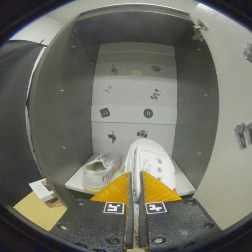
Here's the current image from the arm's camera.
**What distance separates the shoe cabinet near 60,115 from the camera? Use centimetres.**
about 24.9 cm

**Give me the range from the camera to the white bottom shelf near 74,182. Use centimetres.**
about 25.4 cm

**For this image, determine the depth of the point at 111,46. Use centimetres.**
about 39.9 cm

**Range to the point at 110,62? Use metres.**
about 0.411 m

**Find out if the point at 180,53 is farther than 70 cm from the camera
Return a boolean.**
false

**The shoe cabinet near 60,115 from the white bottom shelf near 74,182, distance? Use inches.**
about 8.3 in

